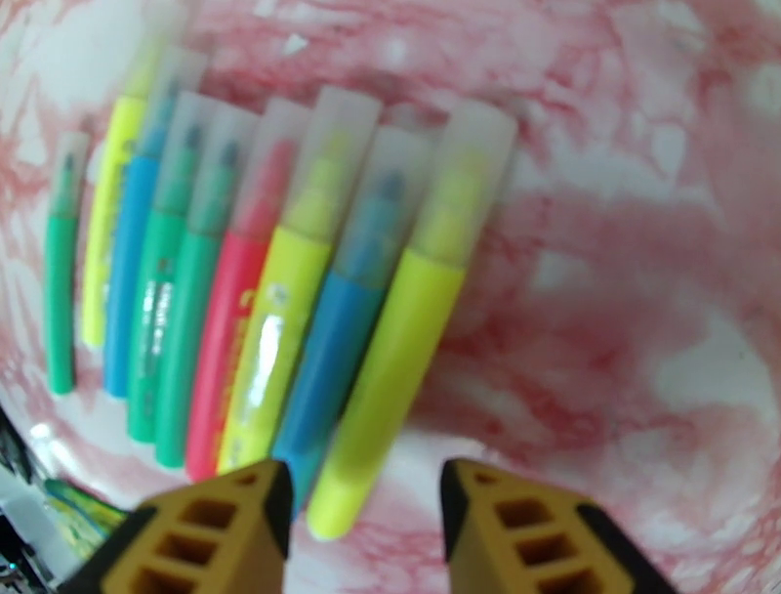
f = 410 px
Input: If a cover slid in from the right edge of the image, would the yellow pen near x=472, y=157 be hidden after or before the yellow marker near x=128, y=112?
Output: Before.
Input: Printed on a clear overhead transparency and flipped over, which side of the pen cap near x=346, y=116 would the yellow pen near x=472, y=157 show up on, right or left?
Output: Left.
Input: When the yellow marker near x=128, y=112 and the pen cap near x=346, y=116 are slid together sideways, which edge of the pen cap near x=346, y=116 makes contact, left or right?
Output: Left.
